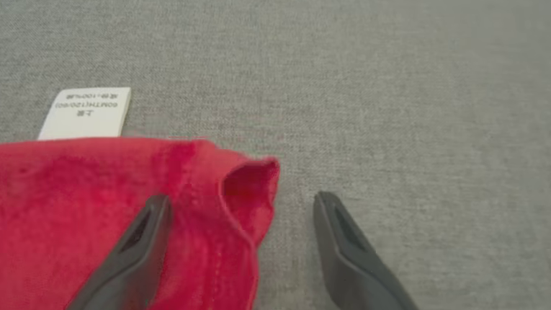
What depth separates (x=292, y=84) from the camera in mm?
138

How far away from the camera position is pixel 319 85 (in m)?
0.14

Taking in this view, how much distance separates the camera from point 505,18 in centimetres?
17.7

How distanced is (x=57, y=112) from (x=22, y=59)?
39 mm

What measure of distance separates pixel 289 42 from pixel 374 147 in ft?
0.20

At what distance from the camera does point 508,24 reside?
0.17m

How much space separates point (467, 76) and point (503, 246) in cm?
7.1

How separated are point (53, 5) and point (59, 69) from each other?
0.05m

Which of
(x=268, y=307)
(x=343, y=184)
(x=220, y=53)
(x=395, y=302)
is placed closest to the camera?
(x=395, y=302)

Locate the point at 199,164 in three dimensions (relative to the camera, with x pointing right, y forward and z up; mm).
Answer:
(-22, 103, -3)

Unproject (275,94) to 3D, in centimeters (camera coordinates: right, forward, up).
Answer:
(0.0, 13.4, 2.2)

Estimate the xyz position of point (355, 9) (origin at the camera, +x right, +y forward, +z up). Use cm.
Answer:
(3.6, 17.2, 6.7)

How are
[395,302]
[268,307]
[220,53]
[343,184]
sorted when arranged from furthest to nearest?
[220,53] → [343,184] → [268,307] → [395,302]

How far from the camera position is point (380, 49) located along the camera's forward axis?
0.15 meters

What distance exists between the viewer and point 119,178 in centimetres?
10.4

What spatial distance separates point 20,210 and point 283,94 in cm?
9.5

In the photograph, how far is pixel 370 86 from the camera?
0.462 feet

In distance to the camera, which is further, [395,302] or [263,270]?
[263,270]

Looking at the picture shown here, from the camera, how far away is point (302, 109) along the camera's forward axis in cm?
13.1

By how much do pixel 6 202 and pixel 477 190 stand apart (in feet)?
0.47

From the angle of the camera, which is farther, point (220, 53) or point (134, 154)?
point (220, 53)

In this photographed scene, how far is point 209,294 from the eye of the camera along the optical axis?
91 millimetres

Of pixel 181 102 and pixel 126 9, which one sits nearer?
pixel 181 102
